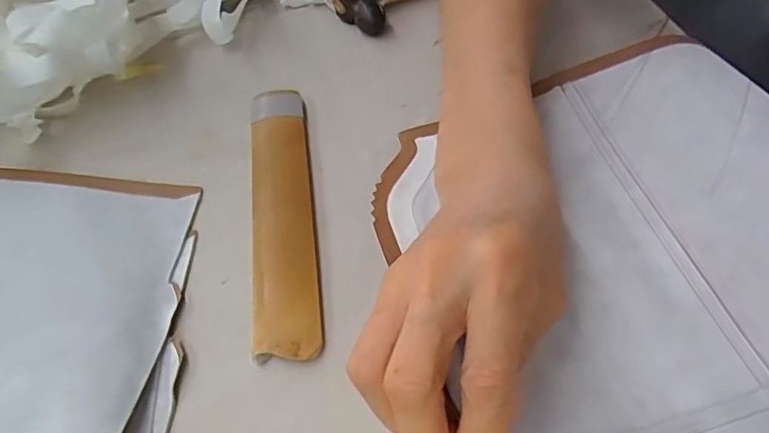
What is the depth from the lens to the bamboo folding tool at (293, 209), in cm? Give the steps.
Edges: (286, 89), (289, 359)
Actual size parallel to the image plane ≈ 14.1 cm
Size in the image = √((289 − 286)² + (359 − 89)²) = 270 px
Focal length ≈ 560 px
Distance = focal length × actual size / size in the image = 560 × 14.1 / 270 = 29.2 cm
